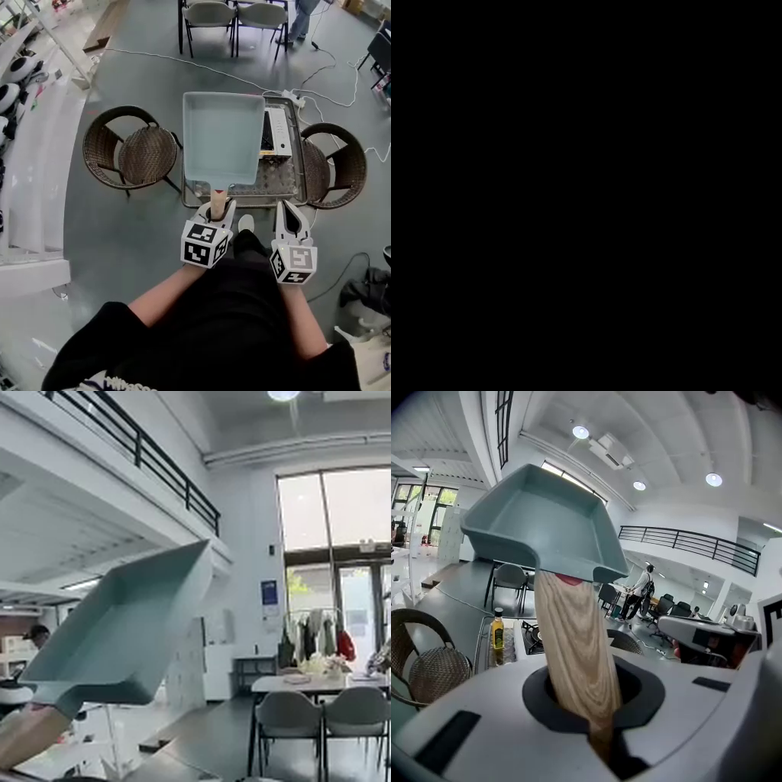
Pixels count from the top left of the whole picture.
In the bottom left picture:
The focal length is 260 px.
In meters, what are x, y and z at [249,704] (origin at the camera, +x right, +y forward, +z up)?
(0.871, 4.010, -1.952)

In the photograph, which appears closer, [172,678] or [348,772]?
[348,772]

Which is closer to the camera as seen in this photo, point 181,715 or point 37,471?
point 37,471

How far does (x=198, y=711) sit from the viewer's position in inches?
157.70

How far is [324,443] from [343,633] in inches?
141.69

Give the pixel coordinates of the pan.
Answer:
(126,634)

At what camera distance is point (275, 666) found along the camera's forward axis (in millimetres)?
4453

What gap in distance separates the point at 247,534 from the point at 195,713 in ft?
11.527

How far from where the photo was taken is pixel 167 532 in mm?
3263

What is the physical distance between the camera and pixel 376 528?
14.324 ft

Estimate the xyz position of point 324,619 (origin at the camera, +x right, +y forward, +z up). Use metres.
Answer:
(2.181, 4.138, -0.499)

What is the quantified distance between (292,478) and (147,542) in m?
3.443

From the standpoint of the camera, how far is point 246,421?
215.93 inches

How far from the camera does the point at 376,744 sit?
1.825m

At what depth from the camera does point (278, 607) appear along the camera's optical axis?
185.38 inches

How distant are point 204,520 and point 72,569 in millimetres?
2450

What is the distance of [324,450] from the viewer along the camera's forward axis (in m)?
4.835

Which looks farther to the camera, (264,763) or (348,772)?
(264,763)
